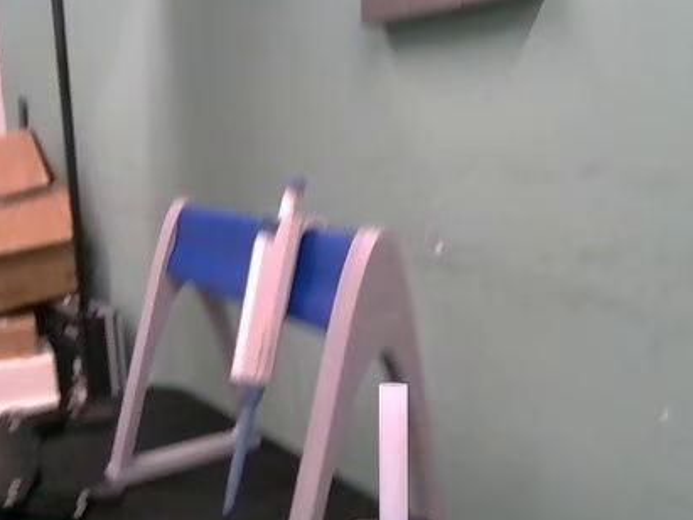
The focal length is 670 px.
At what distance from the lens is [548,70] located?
2.425 ft

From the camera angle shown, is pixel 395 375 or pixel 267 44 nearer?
pixel 395 375

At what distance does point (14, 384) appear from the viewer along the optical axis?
165.1 centimetres

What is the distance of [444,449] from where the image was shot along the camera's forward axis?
91.6cm

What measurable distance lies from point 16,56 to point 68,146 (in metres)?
1.34

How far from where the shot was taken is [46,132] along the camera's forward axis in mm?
2118

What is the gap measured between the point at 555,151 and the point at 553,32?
12.6 cm

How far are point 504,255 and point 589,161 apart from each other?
6.00 inches

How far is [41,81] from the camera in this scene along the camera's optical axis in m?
2.10

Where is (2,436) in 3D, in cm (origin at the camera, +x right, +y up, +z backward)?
(-23.6, -12.1, -44.7)

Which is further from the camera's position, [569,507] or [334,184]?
[334,184]

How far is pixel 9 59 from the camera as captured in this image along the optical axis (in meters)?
2.33

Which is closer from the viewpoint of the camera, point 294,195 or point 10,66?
point 294,195

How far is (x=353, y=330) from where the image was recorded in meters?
0.42

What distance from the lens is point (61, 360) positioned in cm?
177.1

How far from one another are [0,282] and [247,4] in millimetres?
1055

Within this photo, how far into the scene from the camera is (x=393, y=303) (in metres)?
0.44

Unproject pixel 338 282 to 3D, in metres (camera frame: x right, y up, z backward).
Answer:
(-0.006, -0.016, -0.453)

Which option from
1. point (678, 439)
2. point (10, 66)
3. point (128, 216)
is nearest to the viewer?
point (678, 439)

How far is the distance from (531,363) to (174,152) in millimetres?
940

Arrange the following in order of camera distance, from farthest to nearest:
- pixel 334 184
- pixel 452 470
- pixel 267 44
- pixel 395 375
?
pixel 267 44 → pixel 334 184 → pixel 452 470 → pixel 395 375

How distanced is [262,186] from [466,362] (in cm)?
51.9

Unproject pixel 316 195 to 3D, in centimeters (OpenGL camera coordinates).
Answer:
(-4.8, 10.3, -107.5)
